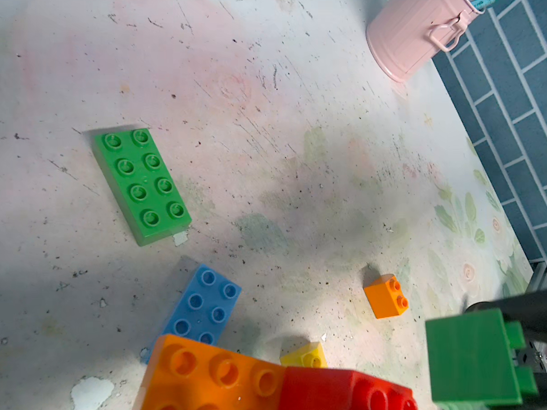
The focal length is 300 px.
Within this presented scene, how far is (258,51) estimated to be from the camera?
1.068ft

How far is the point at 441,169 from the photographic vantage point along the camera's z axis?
0.443m

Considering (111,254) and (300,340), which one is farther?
(300,340)

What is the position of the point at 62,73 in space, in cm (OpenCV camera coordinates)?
(-13.2, -7.6, 22.5)

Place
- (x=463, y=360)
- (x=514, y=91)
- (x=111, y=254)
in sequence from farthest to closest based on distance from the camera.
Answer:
(x=514, y=91)
(x=111, y=254)
(x=463, y=360)

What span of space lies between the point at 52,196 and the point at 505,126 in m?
0.670

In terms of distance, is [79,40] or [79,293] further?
[79,40]

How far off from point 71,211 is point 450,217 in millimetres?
431

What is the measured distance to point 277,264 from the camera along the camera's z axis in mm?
248

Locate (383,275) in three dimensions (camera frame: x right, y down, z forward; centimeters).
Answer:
(11.0, 6.7, 28.6)

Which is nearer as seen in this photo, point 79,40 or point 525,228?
point 79,40

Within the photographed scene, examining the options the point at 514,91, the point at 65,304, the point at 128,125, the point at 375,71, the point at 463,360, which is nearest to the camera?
the point at 463,360

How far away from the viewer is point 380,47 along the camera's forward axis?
1.415 ft

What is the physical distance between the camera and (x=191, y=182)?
0.239m

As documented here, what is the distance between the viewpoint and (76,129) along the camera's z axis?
216 millimetres

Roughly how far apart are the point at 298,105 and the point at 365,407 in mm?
286

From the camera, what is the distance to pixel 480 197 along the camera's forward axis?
1.594 ft

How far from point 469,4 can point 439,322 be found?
0.388m

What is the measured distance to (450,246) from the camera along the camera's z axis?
0.387 metres

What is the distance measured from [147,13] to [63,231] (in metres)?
0.177

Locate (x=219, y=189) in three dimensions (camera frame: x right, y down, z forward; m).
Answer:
(-0.041, -0.009, 0.247)

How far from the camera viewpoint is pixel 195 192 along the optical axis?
9.36 inches

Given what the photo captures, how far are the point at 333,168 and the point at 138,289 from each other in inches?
8.32
